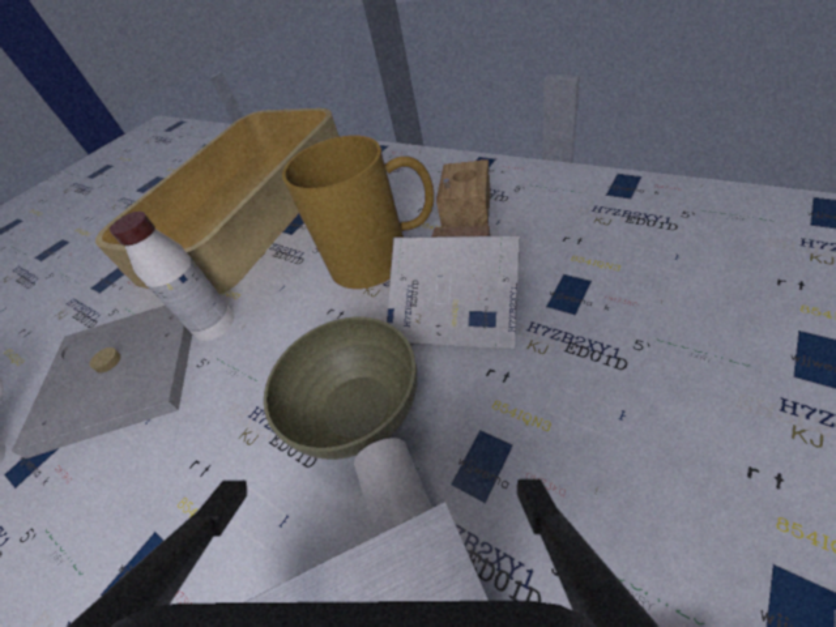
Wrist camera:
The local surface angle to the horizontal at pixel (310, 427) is 38°.
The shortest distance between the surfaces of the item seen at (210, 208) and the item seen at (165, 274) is 2.3 centimetres.
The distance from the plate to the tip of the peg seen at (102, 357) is 0.8 centimetres.
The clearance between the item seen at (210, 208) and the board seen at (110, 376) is 1.3 centimetres.
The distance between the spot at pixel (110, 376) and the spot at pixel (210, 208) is 28.8 centimetres.
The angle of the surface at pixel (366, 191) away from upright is 1°.
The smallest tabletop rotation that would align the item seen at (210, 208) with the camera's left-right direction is 69°.
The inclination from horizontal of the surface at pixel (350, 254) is 89°.
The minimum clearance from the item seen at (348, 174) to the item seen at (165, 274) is 10.8 centimetres.
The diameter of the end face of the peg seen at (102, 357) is 2.5 centimetres.
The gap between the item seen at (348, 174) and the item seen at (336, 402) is 8.0 centimetres.
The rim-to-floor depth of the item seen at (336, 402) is 4.4 centimetres.
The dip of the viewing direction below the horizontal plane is 47°.
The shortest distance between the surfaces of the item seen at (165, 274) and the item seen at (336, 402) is 12.5 centimetres.
